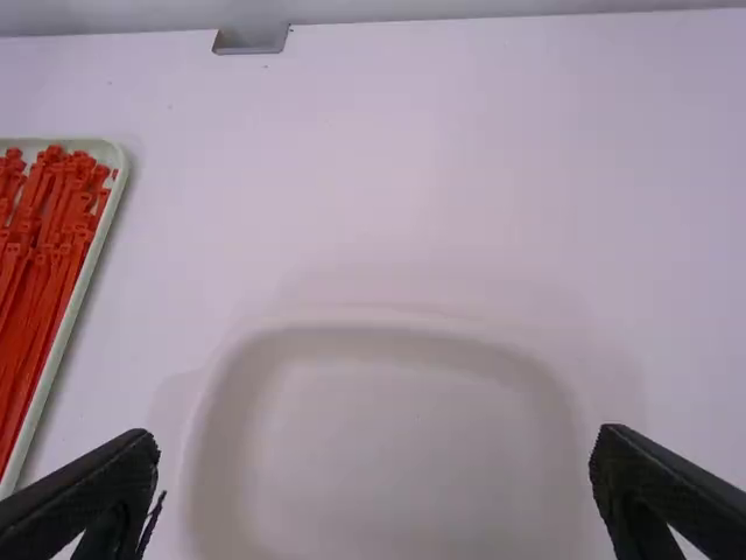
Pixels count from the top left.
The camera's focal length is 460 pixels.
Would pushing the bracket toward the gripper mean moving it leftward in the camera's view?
no
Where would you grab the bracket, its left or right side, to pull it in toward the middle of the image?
right
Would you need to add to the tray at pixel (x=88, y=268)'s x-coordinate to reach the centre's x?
yes
